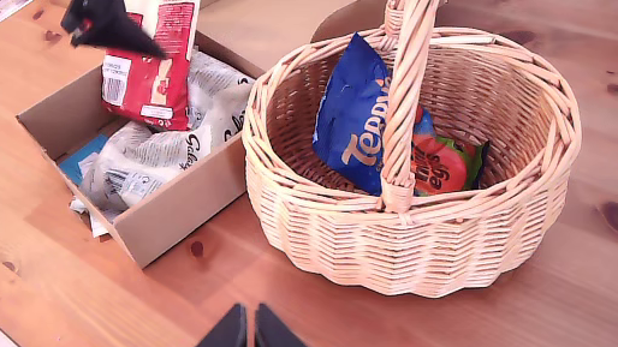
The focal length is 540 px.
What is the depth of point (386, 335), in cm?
39.0
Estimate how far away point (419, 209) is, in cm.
31.1
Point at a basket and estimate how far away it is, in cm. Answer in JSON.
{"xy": [394, 243], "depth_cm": 33.4}
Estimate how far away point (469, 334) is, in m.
0.38
